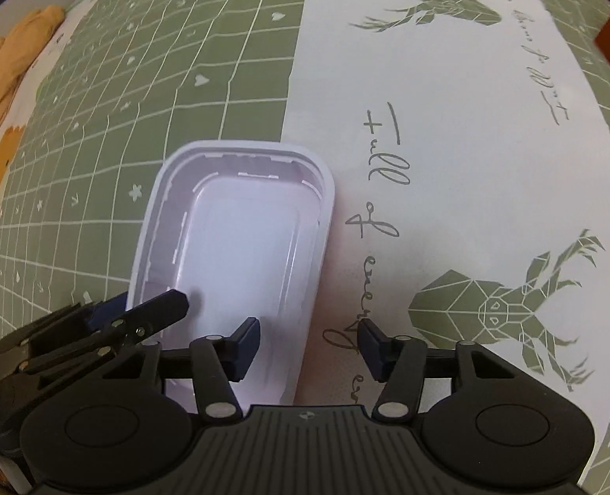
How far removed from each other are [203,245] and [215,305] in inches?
1.67

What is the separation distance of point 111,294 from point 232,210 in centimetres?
13.1

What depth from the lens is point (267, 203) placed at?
19.0cm

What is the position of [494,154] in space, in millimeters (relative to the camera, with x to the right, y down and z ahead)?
(132, -66, 167)

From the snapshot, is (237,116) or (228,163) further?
(237,116)

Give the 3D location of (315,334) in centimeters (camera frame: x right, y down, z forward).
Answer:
(0.6, 5.3, 17.4)

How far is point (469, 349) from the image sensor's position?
7.8 cm

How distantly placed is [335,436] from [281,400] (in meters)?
0.13

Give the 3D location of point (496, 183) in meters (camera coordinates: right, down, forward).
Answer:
(0.129, -0.044, 0.164)

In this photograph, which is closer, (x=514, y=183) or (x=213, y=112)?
(x=514, y=183)

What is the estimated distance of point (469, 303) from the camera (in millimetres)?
157

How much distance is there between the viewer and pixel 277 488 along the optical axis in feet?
0.11

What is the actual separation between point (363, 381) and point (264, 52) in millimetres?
271

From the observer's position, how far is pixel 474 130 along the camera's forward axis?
0.566 ft

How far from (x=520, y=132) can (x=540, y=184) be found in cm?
4.3

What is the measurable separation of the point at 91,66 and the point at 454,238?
51.1cm

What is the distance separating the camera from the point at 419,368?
73mm

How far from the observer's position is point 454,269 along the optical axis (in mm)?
162

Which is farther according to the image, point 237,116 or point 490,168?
point 237,116

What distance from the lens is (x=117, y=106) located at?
0.804 feet

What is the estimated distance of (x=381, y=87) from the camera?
0.19 m
